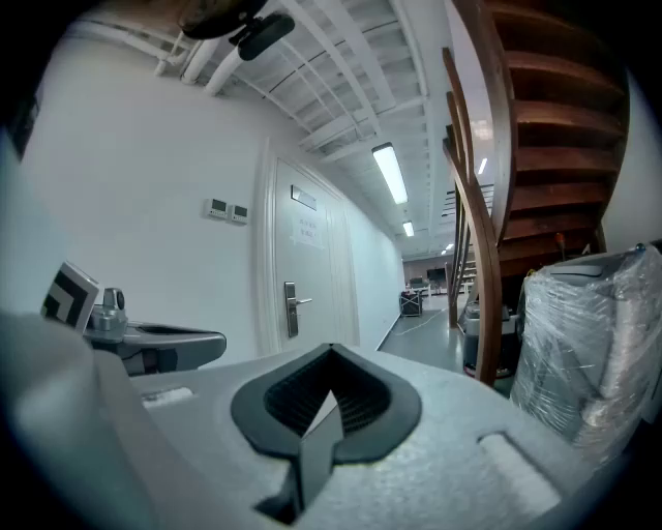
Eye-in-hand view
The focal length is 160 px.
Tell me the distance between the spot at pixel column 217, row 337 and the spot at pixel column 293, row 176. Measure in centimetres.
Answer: Estimated: 116.6 cm.
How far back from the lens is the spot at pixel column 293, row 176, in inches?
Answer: I'd say 40.9 in.
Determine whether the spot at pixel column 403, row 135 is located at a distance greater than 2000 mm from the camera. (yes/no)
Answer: no
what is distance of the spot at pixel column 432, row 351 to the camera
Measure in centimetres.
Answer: It's roughly 179.0 cm from the lens.
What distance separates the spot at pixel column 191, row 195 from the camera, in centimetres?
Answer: Looks like 47.9 cm.
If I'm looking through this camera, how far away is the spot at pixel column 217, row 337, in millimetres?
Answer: That's 132 mm.
